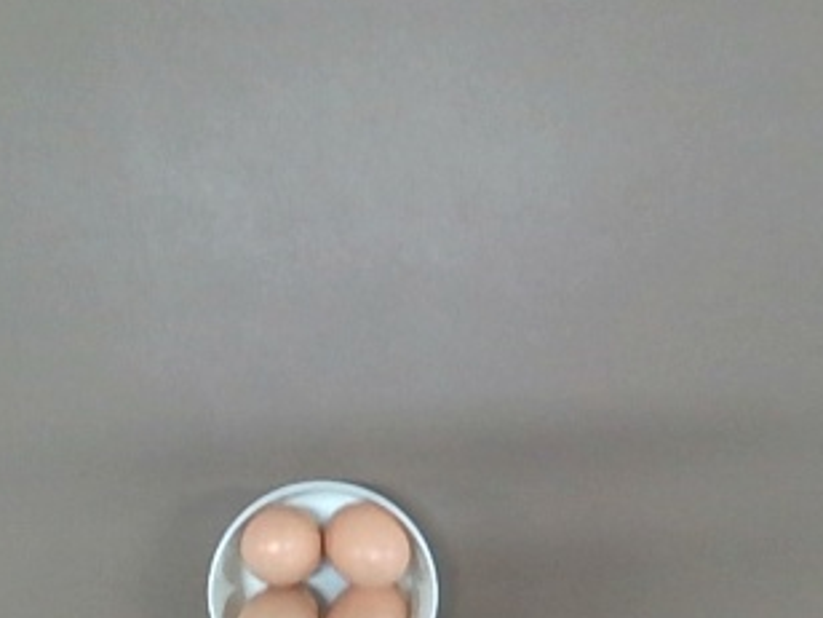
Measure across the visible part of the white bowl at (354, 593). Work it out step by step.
Physical size: about 12.1 cm
Opposite edges: (209, 593), (436, 593)
Apparent size = 436 - 209 = 227 px
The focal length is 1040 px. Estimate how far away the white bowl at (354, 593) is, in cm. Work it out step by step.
Distance = focal length * physical size / apparent size = 1040 * 12.1 / 227 = 55.4 cm
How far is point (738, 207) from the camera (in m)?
0.566
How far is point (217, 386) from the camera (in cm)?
57.0
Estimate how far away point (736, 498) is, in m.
0.584
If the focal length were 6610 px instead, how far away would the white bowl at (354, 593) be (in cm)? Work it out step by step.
Distance = focal length * physical size / apparent size = 6610 * 12.1 / 227 = 352.3 cm
